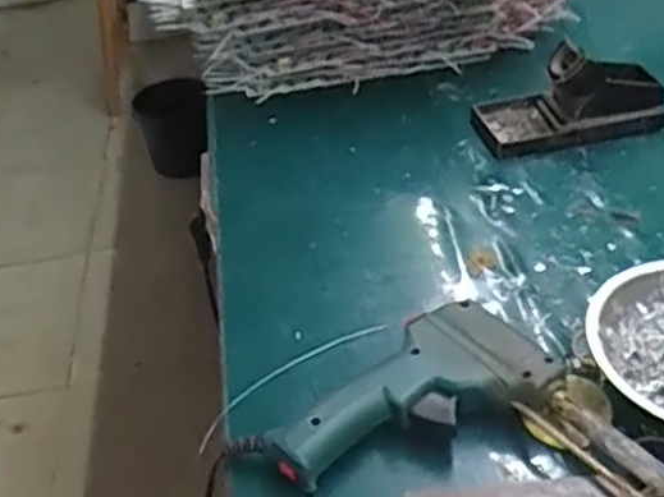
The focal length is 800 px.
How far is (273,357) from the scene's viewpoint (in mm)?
473

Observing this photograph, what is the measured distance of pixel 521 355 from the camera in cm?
43.4

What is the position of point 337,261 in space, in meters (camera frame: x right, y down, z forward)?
(0.003, 0.009, 0.543)

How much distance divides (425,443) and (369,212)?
21.0 centimetres

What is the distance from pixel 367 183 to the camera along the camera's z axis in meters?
0.62

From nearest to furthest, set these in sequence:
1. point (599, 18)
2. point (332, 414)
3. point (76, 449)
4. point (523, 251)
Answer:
point (332, 414), point (523, 251), point (599, 18), point (76, 449)

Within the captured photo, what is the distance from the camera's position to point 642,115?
640 millimetres

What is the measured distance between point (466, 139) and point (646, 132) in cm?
14.3

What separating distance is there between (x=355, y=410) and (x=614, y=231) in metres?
0.24

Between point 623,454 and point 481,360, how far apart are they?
0.09 metres

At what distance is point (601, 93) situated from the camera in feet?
2.03

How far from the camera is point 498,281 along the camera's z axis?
520 millimetres

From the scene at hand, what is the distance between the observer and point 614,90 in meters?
0.62

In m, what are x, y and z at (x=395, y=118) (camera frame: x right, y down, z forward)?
(0.055, -0.111, 0.684)

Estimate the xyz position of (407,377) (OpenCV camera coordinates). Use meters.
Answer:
(0.041, 0.069, 0.433)

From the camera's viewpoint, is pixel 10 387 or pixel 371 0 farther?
pixel 10 387

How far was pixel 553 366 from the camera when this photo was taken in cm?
42.5

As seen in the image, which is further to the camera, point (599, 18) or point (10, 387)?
point (10, 387)

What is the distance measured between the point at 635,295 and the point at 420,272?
138 mm

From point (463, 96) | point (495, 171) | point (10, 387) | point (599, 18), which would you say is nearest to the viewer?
point (495, 171)

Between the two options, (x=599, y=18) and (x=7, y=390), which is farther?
(x=7, y=390)

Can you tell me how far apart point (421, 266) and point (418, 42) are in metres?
0.27

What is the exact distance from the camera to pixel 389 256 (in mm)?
549
